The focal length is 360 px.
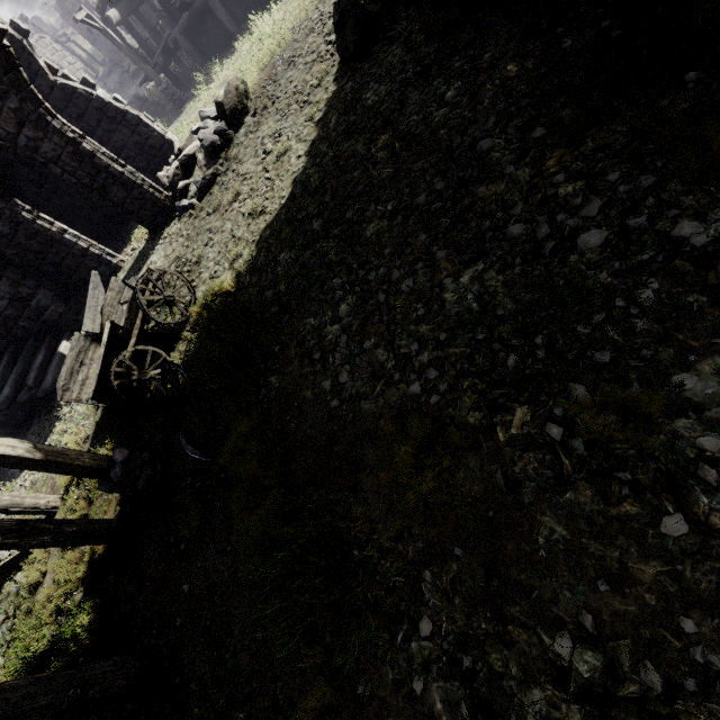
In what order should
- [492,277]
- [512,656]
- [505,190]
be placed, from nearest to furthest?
[512,656] < [492,277] < [505,190]

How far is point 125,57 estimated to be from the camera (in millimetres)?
32688

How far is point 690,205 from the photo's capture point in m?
3.17

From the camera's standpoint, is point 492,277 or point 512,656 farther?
point 492,277

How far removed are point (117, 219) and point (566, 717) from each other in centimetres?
1763

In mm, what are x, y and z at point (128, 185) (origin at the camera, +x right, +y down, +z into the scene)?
(-6648, -5030, 10352)

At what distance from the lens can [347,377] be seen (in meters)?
4.79

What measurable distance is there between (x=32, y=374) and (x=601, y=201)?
14479 mm

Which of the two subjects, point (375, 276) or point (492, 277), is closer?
point (492, 277)

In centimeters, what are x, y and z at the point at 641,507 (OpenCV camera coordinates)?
(203, 107, 260)

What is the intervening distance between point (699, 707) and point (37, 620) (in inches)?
409

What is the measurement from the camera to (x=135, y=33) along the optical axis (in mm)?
19031

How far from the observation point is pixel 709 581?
228 cm

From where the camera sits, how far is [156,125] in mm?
12297

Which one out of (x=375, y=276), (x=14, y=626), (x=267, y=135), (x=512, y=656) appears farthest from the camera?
(x=267, y=135)

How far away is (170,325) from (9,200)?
678cm

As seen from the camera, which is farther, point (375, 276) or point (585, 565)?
point (375, 276)

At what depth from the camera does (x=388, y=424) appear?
4.13 meters

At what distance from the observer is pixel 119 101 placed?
11586 millimetres

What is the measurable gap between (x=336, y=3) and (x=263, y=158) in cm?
359

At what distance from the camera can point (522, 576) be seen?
2867mm

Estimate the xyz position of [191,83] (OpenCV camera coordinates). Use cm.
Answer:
(-934, -1533, 1998)

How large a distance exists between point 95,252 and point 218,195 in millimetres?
4993
